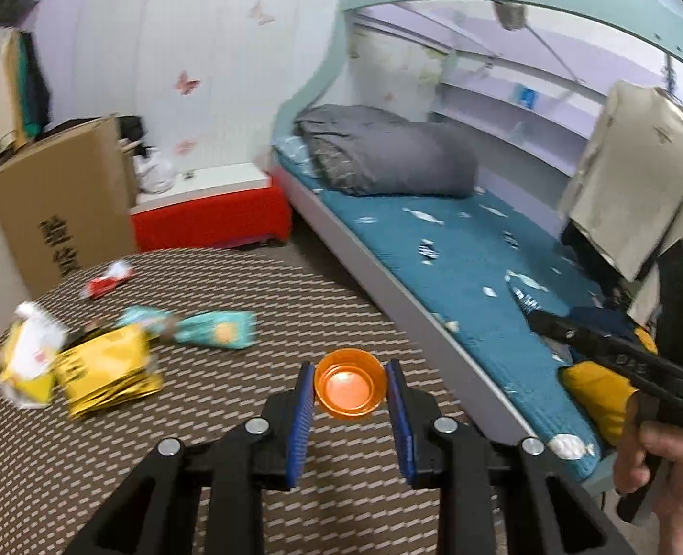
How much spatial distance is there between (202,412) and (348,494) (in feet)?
0.410

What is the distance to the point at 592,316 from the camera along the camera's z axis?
2.213ft

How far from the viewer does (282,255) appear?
1521 mm

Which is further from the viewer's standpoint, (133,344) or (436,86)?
(436,86)

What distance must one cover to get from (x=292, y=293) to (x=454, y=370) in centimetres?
56.6

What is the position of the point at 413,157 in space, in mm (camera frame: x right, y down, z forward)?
(322, -550, 1230)

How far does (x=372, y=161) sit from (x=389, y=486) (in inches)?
46.15

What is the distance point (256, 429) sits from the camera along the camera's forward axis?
7.2cm

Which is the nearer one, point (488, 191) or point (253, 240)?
point (253, 240)

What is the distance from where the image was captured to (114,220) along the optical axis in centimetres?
73.1

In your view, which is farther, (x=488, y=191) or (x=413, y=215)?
(x=488, y=191)

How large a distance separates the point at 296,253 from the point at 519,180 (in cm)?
139.3

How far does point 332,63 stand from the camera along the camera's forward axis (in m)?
1.339

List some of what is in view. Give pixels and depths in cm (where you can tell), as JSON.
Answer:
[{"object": "jacket", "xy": [643, 167]}, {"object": "teal cover", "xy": [466, 272], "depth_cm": 89.9}, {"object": "round patterned table", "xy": [194, 411], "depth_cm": 19.0}, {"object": "small orange plastic cup", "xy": [349, 384], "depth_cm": 11.4}, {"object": "teal wrapper", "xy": [212, 327], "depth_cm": 22.8}, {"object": "grey quilt", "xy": [384, 153], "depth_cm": 117.4}]

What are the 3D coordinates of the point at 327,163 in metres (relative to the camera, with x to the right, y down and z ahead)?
(-0.058, -0.472, 1.157)

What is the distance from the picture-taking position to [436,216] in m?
1.208

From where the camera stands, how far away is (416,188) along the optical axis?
4.283 feet

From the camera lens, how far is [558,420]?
48.0 cm
